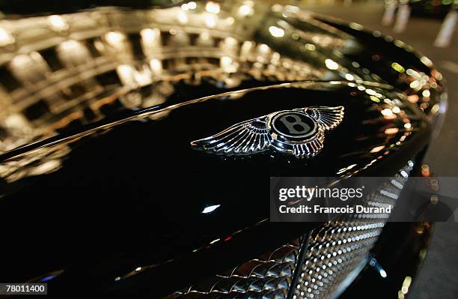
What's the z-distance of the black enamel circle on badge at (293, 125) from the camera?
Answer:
0.527 metres
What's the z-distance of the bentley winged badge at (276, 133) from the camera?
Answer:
0.518 metres
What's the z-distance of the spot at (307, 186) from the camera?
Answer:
0.493 metres
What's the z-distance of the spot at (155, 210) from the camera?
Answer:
0.441 metres
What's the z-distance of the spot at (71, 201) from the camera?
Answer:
0.440 metres
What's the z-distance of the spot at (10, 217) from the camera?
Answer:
0.426 metres
